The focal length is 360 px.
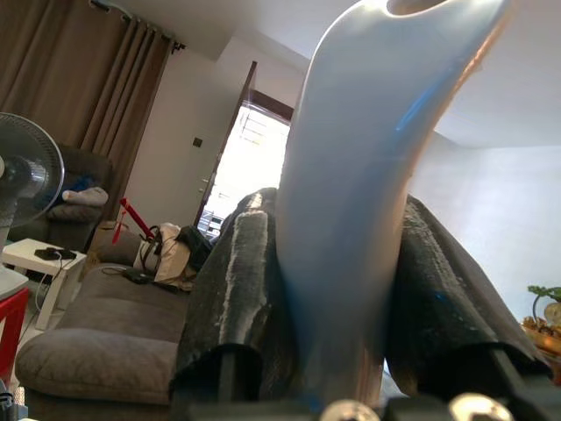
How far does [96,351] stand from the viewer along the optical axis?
2.919ft

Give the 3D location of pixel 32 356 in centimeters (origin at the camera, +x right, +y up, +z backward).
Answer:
(-58.4, -35.5, -83.6)

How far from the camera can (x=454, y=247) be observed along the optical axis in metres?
0.063

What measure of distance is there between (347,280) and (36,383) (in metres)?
1.020

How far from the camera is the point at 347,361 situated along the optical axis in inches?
2.57

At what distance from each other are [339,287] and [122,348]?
1043 mm

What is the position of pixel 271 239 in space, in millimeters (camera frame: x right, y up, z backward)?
(-2, -6, -66)

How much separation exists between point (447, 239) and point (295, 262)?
28 millimetres

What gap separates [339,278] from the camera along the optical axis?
6.0cm

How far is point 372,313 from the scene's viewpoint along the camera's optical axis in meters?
0.063

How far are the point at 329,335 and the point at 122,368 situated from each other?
0.982 meters

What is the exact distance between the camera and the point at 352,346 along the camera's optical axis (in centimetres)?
6.4

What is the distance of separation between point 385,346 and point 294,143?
4.1cm

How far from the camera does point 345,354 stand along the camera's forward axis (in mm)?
65

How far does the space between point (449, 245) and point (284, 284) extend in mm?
30

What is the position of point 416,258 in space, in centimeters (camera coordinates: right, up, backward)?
(2.3, -0.9, -6.1)

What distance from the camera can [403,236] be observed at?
0.063 metres

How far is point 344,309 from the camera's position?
62 mm
